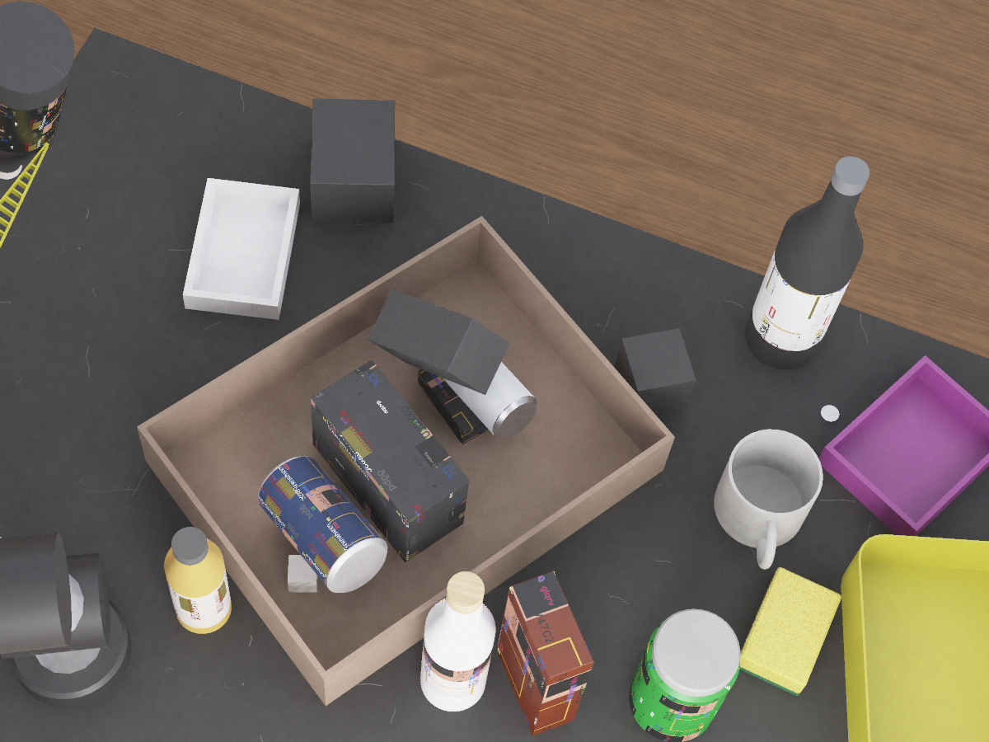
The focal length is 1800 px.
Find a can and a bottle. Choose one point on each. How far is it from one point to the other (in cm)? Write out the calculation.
Can: at (322, 524), depth: about 161.1 cm
Bottle: at (808, 273), depth: about 166.0 cm
Gap across the image: about 49.7 cm
Depth gap = 166.0 - 161.1 = 4.9 cm
Total distance = sqrt(gap across the image^2 + depth gap^2) = sqrt(49.7^2 + 4.9^2) = 49.9 cm
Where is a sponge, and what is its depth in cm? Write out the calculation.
Pixel: (789, 631)
Edges: (767, 681), (810, 580)
Span in pixels = sqrt((810 - 767)^2 + (681 - 580)^2) = 110 px
Physical span: about 10.4 cm
Depth = focal length * physical span / span in pixels = 1800 * 10.4 / 110 = 170.2 cm
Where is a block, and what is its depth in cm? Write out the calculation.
Pixel: (438, 340)
Edges: (378, 316), (499, 365)
Span in pixels = sqrt((499 - 378)^2 + (365 - 316)^2) = 131 px
Physical span: about 12.3 cm
Depth = focal length * physical span / span in pixels = 1800 * 12.3 / 131 = 169.0 cm
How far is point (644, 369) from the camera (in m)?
1.744
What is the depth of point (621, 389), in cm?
172.4
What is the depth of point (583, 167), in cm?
297.4
